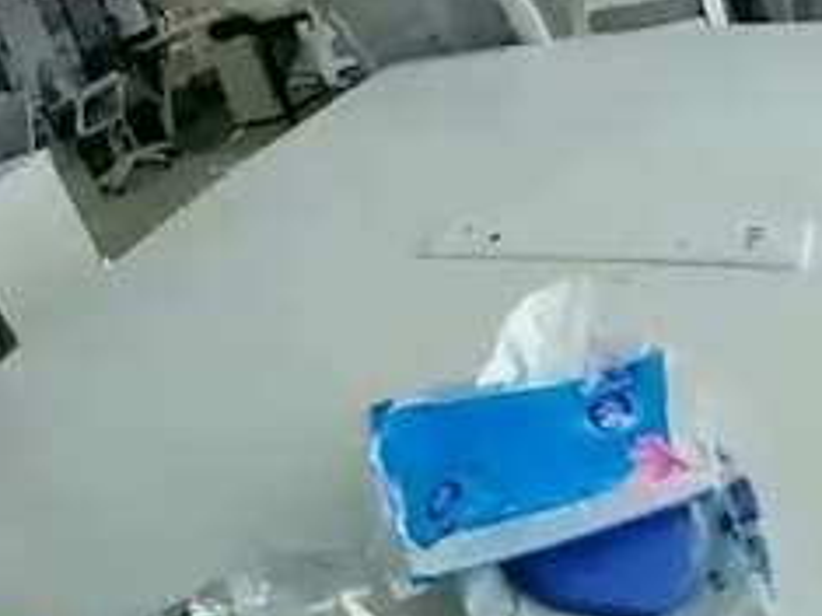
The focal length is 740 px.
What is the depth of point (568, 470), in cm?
30.4
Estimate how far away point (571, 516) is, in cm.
29.2
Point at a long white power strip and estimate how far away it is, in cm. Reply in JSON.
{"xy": [781, 246], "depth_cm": 48.0}
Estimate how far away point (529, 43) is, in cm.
113.2
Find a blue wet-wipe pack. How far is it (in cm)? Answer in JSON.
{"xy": [494, 474], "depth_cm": 30.0}
